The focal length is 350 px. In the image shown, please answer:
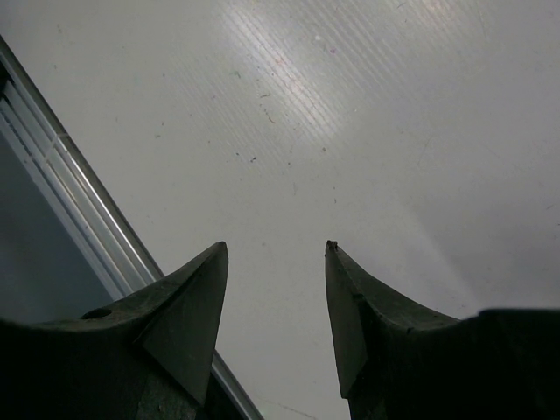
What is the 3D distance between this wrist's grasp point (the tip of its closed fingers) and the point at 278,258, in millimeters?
154

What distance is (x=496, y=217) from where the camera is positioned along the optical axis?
0.215 metres

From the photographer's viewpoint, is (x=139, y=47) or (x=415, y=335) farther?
(x=139, y=47)

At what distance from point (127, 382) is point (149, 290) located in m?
0.035

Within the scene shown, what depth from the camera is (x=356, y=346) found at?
0.261ft

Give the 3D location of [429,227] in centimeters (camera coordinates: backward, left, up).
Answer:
(-23.6, -9.8, -1.3)

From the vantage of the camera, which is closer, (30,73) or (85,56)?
(85,56)

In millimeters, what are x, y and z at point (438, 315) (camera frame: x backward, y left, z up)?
(-75, -33, -23)

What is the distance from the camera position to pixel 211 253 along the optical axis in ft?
0.427

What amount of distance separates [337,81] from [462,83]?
0.079 metres

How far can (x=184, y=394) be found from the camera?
0.090 m

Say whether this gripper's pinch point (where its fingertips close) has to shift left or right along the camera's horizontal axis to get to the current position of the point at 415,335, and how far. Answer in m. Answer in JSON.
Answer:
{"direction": "right", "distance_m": 0.022}

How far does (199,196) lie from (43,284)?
0.359m

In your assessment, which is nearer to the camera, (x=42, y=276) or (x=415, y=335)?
(x=415, y=335)

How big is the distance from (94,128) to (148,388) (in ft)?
1.214

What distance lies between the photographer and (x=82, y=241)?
1.397ft

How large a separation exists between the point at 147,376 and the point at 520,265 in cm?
23.0

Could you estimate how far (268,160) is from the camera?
28.1 cm

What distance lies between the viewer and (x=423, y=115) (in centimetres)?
21.9

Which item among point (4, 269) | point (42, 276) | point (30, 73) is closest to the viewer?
point (30, 73)

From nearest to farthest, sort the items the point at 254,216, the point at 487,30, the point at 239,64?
the point at 487,30, the point at 239,64, the point at 254,216

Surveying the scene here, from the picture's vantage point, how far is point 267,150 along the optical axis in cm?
27.8

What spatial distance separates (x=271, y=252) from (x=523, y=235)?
18.6 centimetres

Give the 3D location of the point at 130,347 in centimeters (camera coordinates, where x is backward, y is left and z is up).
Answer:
(-6.0, 2.8, -2.5)

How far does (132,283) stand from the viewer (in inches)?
15.98

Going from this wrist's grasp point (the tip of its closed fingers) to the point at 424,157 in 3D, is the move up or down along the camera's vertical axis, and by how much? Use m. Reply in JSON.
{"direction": "up", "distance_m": 0.052}

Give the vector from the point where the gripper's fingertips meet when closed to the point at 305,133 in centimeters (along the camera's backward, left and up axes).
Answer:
(-11.0, -2.0, 7.5)
